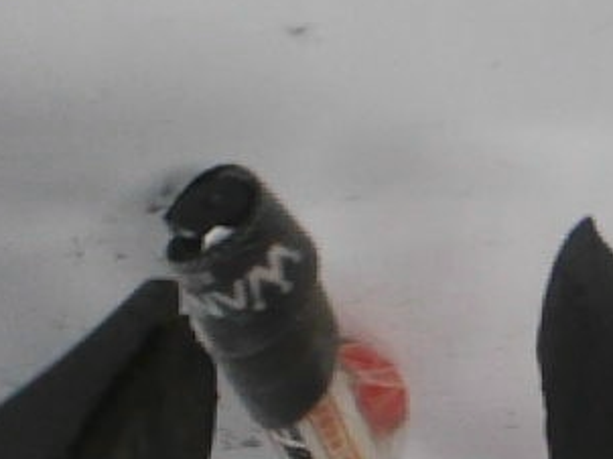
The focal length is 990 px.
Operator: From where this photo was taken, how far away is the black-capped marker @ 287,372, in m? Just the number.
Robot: 0.146
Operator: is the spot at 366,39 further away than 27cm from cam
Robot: no
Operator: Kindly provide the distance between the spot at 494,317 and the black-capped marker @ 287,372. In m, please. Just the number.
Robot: 0.063
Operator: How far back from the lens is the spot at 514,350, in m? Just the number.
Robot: 0.201
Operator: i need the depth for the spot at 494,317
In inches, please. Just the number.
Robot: 7.7
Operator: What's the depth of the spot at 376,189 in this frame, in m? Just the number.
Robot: 0.174
